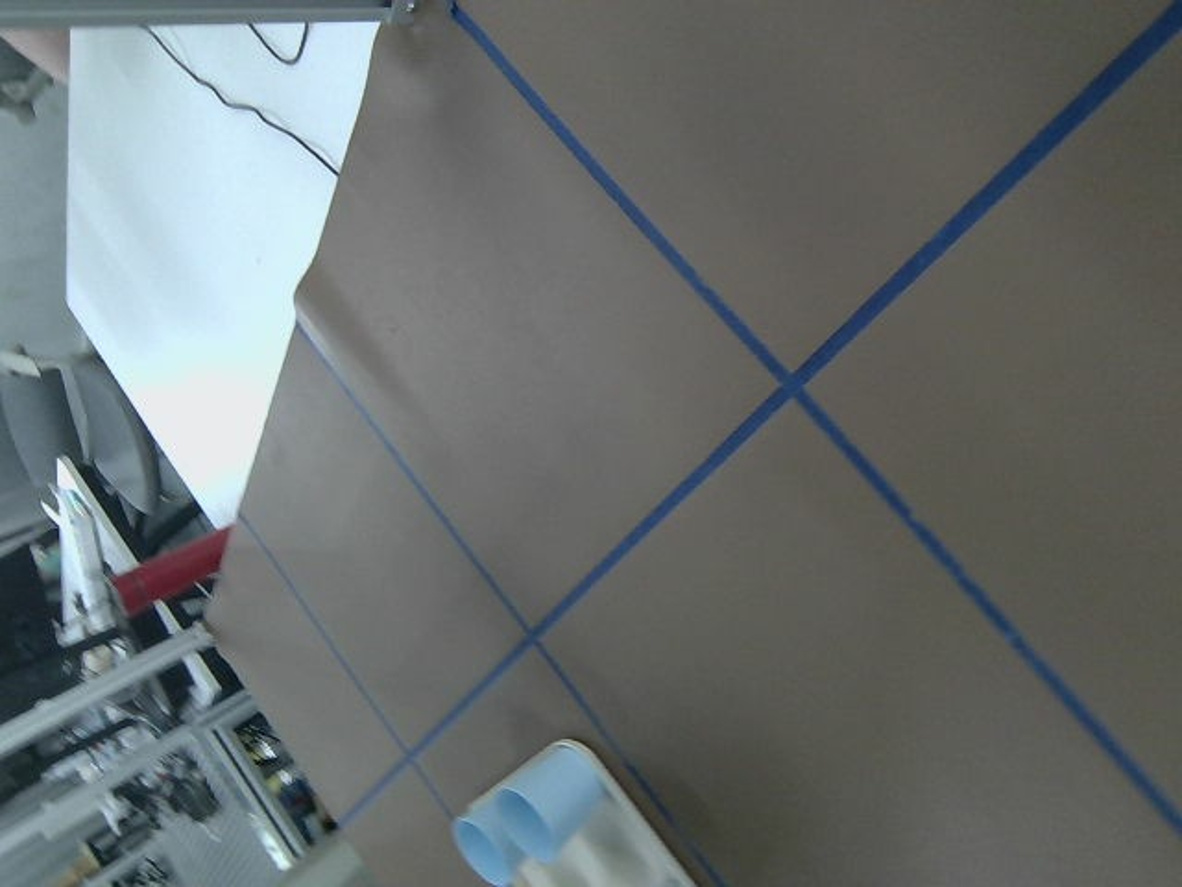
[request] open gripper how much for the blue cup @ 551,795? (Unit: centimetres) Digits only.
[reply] 10
